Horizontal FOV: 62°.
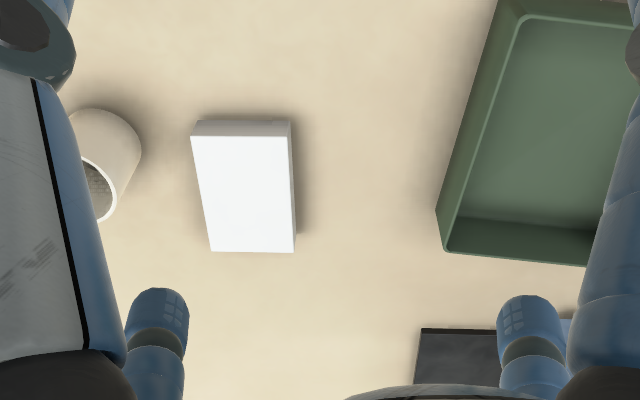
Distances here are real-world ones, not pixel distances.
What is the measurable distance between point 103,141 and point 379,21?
11.49 inches

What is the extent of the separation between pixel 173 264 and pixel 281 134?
270 millimetres

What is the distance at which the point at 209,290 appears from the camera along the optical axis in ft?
2.41

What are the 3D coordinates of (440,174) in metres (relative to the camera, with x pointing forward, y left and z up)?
(0.603, -0.135, 0.029)

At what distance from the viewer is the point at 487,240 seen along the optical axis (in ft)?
1.97

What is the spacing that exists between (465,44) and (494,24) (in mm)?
35

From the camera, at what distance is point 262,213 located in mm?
603

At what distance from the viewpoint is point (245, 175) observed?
572mm

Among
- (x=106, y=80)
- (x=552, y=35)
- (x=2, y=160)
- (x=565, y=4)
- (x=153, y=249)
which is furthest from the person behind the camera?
(x=153, y=249)

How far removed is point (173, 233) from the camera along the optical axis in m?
0.67

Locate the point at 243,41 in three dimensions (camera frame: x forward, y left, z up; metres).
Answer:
(0.519, 0.074, 0.153)

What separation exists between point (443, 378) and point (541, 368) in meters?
0.71

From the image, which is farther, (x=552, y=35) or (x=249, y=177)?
(x=249, y=177)

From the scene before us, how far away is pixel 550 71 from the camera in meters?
0.52

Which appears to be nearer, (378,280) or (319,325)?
(378,280)

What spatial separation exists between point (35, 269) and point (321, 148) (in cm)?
53.9

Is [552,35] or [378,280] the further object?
[378,280]

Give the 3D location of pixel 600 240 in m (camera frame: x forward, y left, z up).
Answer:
(0.062, -0.033, -0.005)

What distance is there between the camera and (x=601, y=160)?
578mm

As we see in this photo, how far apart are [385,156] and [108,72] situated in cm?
30.1

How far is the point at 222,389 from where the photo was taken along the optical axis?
877 millimetres

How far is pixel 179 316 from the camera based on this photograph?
0.19 meters

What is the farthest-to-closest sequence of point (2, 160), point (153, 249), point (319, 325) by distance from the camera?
point (319, 325)
point (153, 249)
point (2, 160)
